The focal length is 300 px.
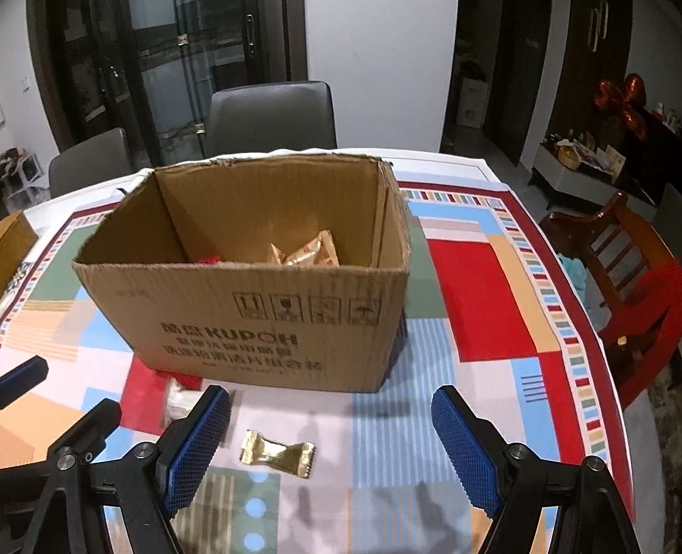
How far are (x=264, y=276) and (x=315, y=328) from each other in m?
0.049

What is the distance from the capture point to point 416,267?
0.364 meters

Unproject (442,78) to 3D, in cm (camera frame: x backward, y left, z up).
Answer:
(-103.5, -43.4, 85.1)

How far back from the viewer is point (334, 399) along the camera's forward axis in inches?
9.91

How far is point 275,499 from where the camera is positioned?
0.189 m

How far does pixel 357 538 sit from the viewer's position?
168mm

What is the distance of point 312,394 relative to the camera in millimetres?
255

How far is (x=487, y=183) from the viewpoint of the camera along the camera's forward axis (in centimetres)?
53.7

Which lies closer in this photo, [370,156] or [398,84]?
[370,156]

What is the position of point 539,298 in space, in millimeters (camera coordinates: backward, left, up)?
(-334, -259, -22)

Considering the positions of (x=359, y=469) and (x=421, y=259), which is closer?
(x=359, y=469)

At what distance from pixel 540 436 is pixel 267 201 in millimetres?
354

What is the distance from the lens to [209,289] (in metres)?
0.158

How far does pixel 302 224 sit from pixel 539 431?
0.317 metres

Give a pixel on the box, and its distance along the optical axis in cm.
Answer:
[248,309], 16.9 cm

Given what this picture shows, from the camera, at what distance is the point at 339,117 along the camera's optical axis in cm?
120.3

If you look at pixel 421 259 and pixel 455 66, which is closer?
pixel 421 259

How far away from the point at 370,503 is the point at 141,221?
32.2 cm
